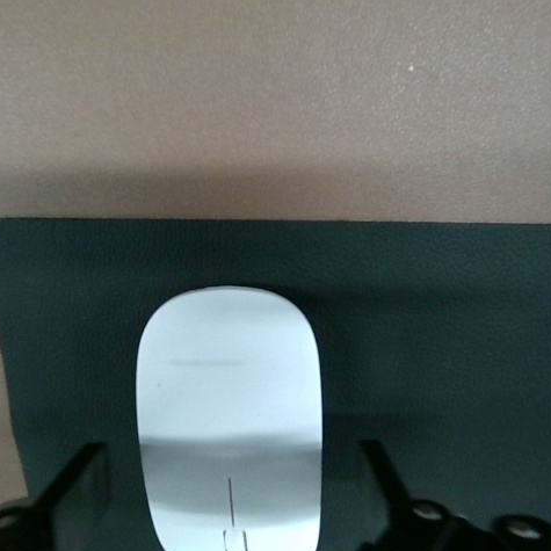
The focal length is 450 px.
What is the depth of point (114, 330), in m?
0.152
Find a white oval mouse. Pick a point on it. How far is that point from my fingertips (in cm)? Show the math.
Where the fingertips would meet: pixel (235, 452), depth: about 16.4 cm
White oval mouse: pixel (232, 417), depth: about 14.8 cm
Ahead = object depth - fingertip depth = 14.8 - 16.4 = -1.6 cm
Right of the fingertips: about 0.0 cm
Down from the fingertips: about -1.8 cm
Distance = sqrt(ahead^2 + right^2 + down^2) = sqrt((-1.6)^2 + 0.0^2 + (-1.8)^2) = 2.4 cm
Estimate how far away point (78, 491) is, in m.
0.127
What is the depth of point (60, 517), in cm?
11.7
